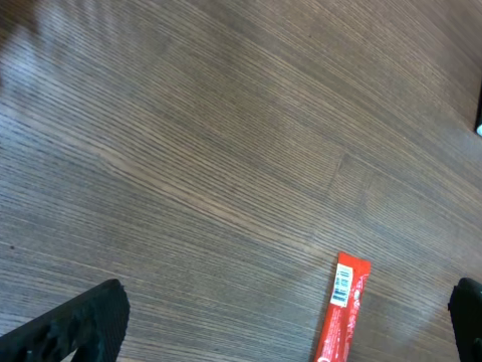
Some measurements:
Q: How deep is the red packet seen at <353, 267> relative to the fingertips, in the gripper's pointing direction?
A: 15.2 cm ahead.
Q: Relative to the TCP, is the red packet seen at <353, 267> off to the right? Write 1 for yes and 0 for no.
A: 1
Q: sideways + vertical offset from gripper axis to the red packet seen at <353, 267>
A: Move the gripper 5.5 cm right and 12.0 cm down.
